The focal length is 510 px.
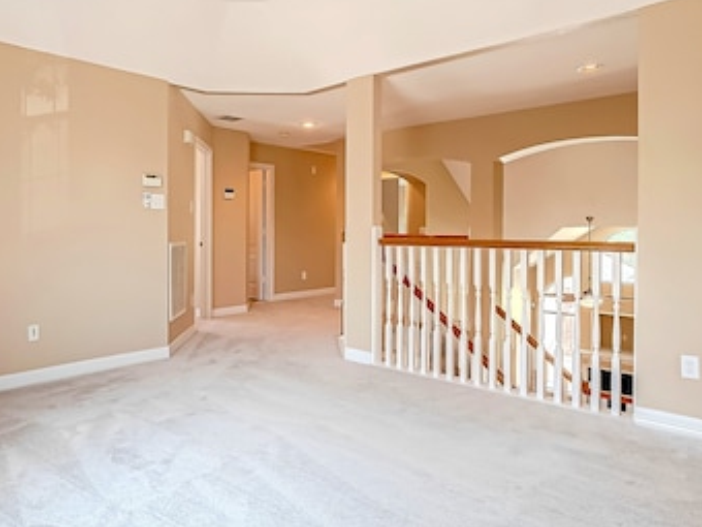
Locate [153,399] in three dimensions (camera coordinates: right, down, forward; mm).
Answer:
(-1281, 861, 3280)

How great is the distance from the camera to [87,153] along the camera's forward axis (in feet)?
12.3

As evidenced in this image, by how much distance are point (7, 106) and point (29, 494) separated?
2562mm

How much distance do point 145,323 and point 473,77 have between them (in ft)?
11.8

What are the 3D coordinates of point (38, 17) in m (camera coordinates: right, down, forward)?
(-2.10, -1.65, 3.18)

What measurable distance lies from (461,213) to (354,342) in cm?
408

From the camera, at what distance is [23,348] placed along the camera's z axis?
11.5ft

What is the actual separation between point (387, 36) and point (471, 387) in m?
2.60

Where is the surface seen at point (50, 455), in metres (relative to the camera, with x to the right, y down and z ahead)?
(-1.45, 0.91, 2.44)

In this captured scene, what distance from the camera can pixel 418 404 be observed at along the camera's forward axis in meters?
3.34

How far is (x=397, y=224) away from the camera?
1188 cm

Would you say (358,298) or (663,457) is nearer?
(663,457)

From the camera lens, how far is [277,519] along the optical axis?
198cm

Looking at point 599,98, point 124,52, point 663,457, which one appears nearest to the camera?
point 663,457

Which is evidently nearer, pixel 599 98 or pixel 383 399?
pixel 383 399

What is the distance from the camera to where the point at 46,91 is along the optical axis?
136 inches

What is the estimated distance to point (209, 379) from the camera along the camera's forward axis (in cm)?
377

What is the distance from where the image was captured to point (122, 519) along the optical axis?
1939mm

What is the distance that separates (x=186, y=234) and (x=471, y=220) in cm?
339

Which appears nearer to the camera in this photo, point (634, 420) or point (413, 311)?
point (634, 420)

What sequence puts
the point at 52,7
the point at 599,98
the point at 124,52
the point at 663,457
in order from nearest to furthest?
the point at 663,457, the point at 52,7, the point at 124,52, the point at 599,98

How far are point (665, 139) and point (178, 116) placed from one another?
3.87 meters

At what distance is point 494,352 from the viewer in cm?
373
